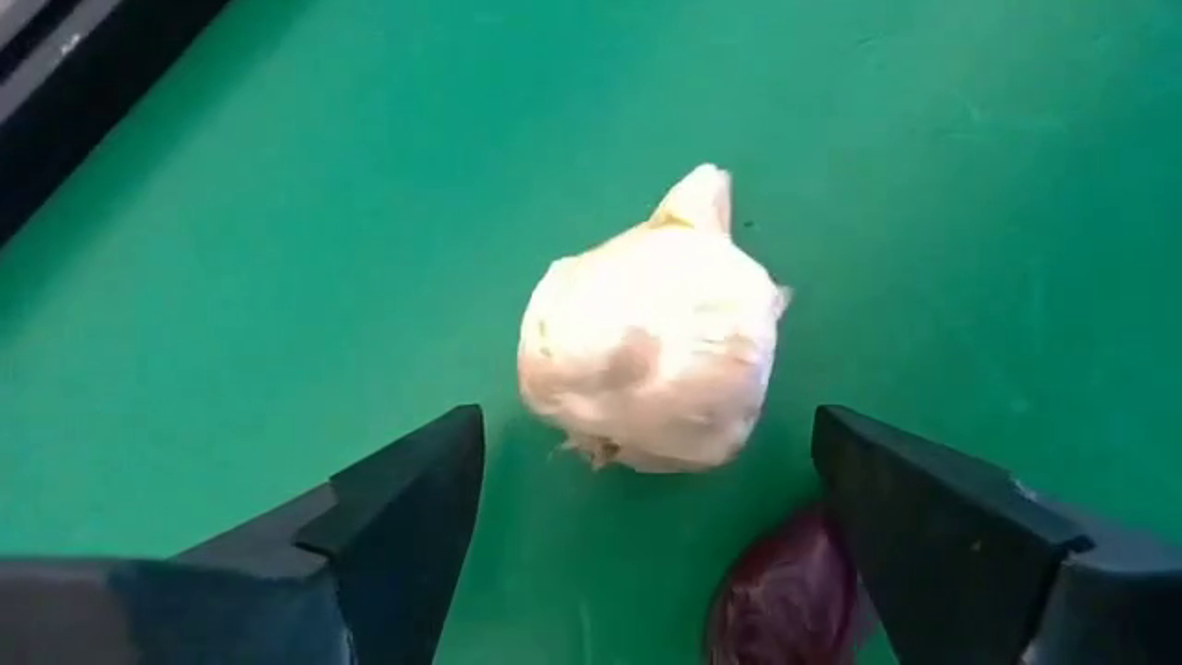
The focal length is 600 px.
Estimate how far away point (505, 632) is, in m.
0.117
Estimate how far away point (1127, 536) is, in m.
0.062
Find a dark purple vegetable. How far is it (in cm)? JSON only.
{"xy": [785, 595], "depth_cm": 10.4}
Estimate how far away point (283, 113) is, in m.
0.139
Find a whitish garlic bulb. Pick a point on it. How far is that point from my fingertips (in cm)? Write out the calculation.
Where the fingertips would meet: at (651, 443), depth: about 11.0 cm
Whitish garlic bulb: at (651, 361), depth: about 9.3 cm
Forward = object depth - fingertip depth = 9.3 - 11.0 = -1.7 cm
Right of the fingertips: about -0.2 cm
Down from the fingertips: about -1.6 cm
Straight-line distance = sqrt(forward^2 + right^2 + down^2) = sqrt((-1.7)^2 + (-0.2)^2 + (-1.6)^2) = 2.3 cm
